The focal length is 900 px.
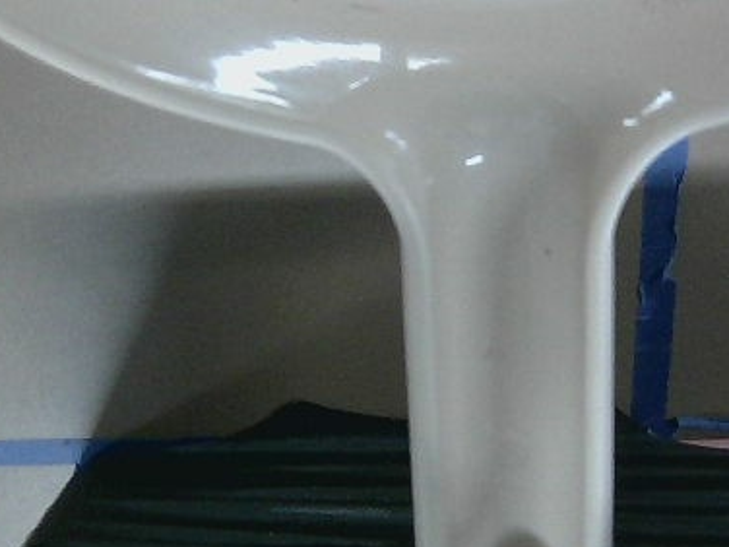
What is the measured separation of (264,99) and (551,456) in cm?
7.0

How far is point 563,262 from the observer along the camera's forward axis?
133mm

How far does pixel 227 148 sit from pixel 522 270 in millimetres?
107

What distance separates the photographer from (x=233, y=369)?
252 mm

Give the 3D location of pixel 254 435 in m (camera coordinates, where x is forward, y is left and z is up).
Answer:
(0.258, 0.031, -0.046)

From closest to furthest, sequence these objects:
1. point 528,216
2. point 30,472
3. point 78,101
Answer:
point 528,216, point 78,101, point 30,472

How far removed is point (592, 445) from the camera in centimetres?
13.9

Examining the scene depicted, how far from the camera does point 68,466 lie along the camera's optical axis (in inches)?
10.79

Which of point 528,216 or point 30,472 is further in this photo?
point 30,472

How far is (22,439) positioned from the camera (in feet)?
0.89

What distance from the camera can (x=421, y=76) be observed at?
5.53 inches

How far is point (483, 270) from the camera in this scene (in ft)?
0.44

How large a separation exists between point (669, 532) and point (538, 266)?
0.11 m

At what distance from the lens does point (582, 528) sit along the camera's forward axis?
140 millimetres

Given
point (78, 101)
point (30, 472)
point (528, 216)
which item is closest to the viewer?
point (528, 216)

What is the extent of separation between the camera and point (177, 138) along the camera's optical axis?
0.720 feet

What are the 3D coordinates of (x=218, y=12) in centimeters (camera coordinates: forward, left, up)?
(14.5, 2.3, 4.1)

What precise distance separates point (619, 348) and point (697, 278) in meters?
0.03

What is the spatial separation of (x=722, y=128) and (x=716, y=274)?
0.04 m

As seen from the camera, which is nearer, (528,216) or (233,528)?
(528,216)

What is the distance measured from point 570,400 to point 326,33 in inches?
2.77

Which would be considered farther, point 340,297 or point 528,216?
point 340,297

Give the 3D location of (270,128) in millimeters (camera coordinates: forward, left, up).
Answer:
(138, 14, 22)
